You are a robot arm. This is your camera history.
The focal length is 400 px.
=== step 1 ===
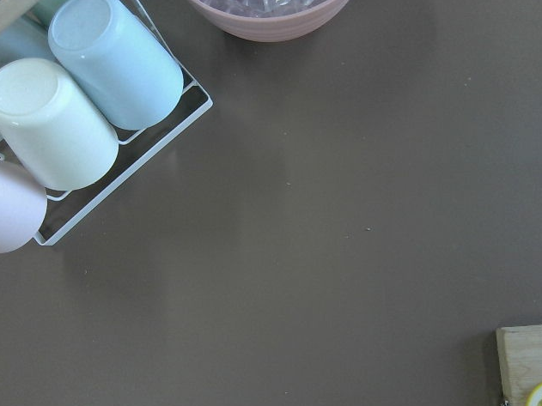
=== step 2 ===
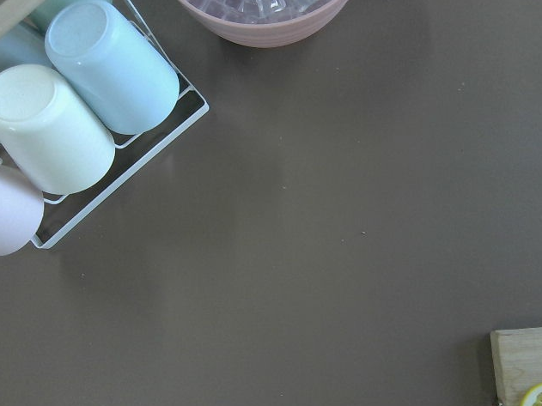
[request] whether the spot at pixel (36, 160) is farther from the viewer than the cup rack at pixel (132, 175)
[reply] No.
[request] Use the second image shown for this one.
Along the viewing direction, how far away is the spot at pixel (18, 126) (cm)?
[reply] 26.7
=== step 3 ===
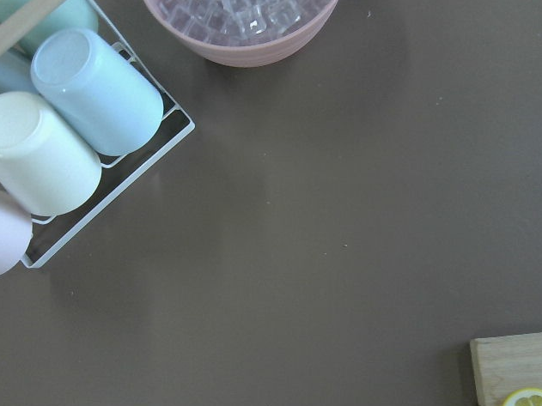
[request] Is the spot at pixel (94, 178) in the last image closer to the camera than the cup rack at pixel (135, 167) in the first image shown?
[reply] Yes.
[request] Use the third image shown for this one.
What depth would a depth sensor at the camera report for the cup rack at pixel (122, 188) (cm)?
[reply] 42.6
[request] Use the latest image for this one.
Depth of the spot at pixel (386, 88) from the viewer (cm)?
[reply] 42.8
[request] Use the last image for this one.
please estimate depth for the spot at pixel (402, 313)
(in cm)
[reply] 39.1
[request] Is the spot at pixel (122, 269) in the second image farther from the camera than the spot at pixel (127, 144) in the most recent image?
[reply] Yes.
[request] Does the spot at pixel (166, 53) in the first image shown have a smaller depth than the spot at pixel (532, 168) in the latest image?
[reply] Yes.
